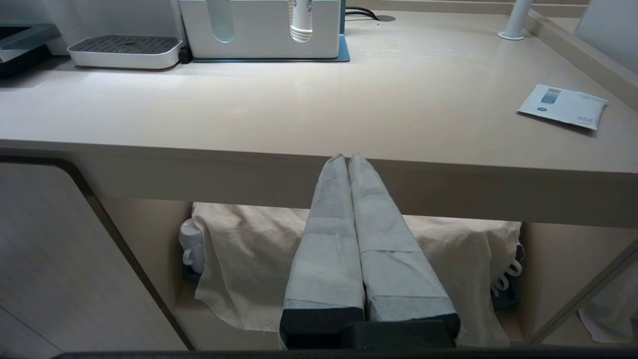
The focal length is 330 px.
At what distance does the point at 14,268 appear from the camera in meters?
0.624

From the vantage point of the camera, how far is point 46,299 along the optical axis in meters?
0.706

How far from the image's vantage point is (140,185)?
454 millimetres

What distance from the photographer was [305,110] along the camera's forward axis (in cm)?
46.9

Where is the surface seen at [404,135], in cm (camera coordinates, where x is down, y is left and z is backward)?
(-6.3, -11.1, -42.3)

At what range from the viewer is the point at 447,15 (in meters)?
0.860

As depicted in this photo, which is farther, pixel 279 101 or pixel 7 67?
pixel 7 67

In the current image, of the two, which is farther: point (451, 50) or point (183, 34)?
point (451, 50)

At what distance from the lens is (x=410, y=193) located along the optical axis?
0.418 m

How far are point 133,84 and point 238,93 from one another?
0.185 m

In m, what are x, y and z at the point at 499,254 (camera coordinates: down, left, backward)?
(0.148, -0.378, -0.675)

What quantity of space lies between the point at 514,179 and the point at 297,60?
1.382ft

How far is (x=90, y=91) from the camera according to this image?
512 millimetres

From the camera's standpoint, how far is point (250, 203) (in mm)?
458

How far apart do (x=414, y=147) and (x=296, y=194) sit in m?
0.165

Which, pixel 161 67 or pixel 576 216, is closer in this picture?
pixel 576 216

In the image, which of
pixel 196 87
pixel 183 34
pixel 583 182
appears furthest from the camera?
pixel 183 34

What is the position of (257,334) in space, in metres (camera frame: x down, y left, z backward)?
(0.357, 0.148, -0.762)

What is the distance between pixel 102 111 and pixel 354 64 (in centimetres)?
42.1

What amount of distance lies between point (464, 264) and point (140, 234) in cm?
64.8

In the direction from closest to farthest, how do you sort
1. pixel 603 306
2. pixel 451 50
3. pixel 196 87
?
pixel 196 87 < pixel 451 50 < pixel 603 306

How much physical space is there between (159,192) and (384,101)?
35.7cm

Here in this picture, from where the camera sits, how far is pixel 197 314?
2.480ft
